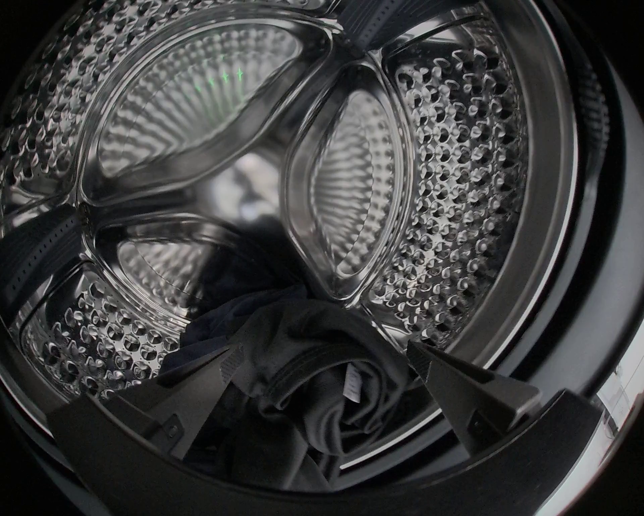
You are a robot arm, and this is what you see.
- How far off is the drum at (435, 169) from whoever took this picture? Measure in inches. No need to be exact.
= 8
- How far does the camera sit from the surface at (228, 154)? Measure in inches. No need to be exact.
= 6
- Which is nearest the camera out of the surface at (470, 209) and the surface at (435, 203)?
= surface at (470, 209)
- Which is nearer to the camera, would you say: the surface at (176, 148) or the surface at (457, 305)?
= surface at (176, 148)
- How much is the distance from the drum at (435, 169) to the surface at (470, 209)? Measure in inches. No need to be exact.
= 3
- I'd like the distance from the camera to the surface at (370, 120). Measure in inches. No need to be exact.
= 8
